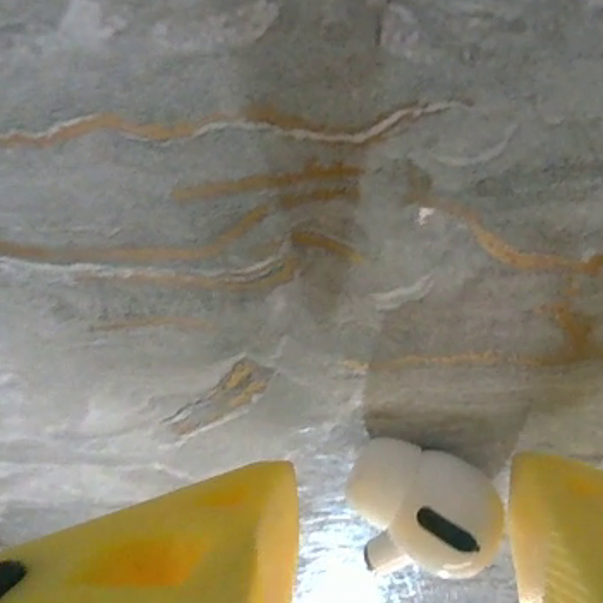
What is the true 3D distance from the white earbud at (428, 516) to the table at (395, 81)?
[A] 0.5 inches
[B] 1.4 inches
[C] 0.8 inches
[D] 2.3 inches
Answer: [D] 2.3 inches
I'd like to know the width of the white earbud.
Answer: 0.6 inches
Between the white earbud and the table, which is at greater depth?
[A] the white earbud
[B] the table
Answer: [A] the white earbud
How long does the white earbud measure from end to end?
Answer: 0.9 inches
